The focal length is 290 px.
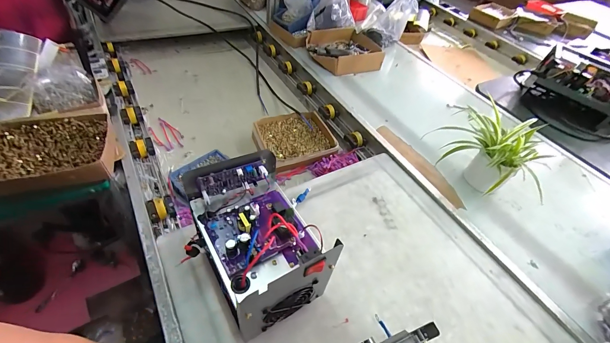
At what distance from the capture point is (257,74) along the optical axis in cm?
117.0

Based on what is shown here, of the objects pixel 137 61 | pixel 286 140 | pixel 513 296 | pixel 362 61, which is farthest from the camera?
pixel 137 61

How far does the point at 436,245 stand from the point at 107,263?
37.48 inches

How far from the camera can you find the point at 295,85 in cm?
117.2

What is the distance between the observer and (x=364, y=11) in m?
1.331

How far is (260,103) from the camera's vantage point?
1.080 metres

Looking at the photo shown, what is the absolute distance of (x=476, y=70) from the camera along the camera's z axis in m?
1.448

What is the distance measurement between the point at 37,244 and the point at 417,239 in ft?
3.150

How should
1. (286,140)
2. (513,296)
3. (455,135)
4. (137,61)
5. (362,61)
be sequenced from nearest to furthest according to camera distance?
(513,296)
(455,135)
(286,140)
(362,61)
(137,61)

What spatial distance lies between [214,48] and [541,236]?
138.4 centimetres

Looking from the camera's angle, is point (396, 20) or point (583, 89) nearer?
point (583, 89)

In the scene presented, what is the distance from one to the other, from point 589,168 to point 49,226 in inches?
59.98

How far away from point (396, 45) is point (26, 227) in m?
1.422

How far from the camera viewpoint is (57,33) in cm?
117.3

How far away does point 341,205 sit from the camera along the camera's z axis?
0.681m

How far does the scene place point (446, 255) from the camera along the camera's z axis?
0.623 m

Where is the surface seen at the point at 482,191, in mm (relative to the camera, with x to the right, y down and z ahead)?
(431, 48, 718)

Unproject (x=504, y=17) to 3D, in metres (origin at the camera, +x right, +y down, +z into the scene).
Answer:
(1.065, -0.821, 1.572)

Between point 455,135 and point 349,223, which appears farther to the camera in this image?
point 455,135

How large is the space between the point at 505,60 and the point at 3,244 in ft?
6.580

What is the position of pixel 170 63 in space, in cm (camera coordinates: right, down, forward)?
(-56.0, -44.9, 122.7)

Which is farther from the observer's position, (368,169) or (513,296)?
(368,169)

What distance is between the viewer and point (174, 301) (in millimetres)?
506
